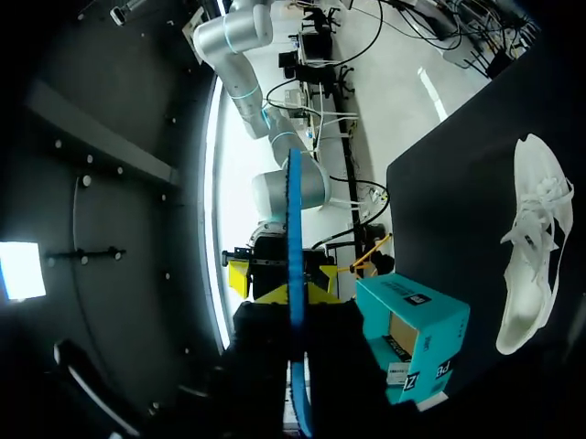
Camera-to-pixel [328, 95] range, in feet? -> 9.4
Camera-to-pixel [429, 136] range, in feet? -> 1.2
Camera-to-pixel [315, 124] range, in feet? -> 9.2
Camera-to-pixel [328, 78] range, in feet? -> 8.5
